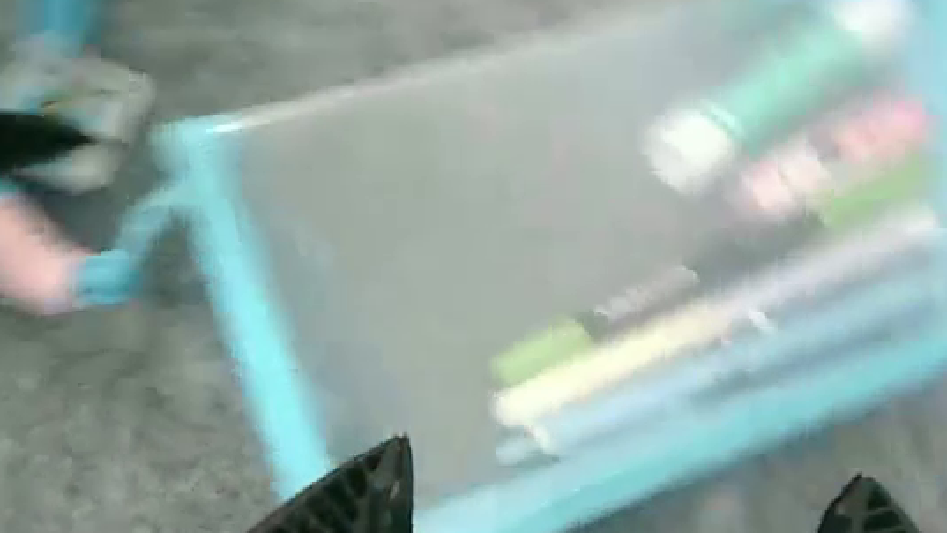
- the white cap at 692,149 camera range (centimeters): 23
